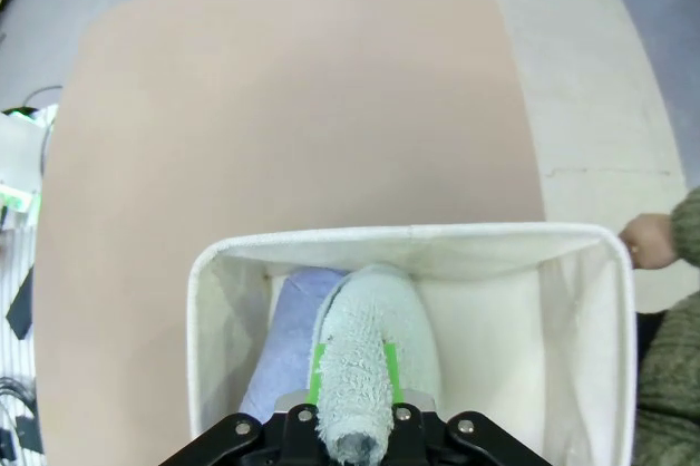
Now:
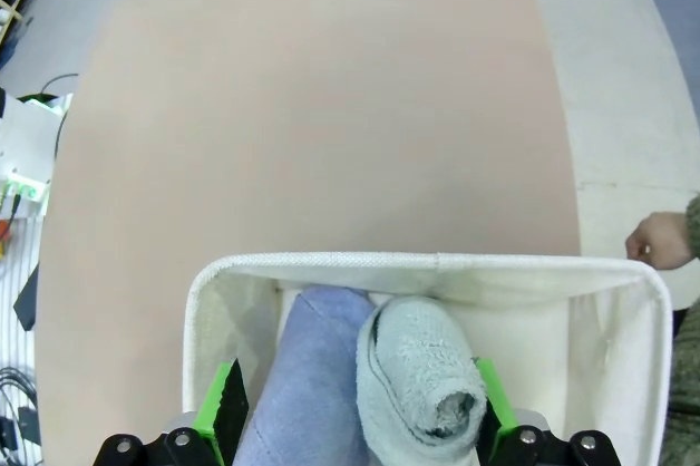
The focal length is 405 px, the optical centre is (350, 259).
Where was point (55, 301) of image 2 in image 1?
[50, 305]
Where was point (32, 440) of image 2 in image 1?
[31, 448]
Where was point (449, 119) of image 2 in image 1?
[418, 111]
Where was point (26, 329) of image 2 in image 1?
[19, 338]
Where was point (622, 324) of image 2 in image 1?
[587, 285]
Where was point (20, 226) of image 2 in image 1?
[8, 238]
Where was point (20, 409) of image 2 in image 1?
[17, 418]
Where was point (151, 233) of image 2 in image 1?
[142, 232]
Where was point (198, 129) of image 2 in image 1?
[183, 132]
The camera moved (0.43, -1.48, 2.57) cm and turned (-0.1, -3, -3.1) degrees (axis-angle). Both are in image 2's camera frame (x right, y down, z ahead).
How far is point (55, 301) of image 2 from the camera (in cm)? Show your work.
In image 1: (50, 305)
Lens distortion: too large to triangulate
Estimated depth: about 39.0 cm
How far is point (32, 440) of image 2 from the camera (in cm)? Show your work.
In image 1: (31, 448)
Lens distortion: too large to triangulate
Estimated depth: about 51.6 cm
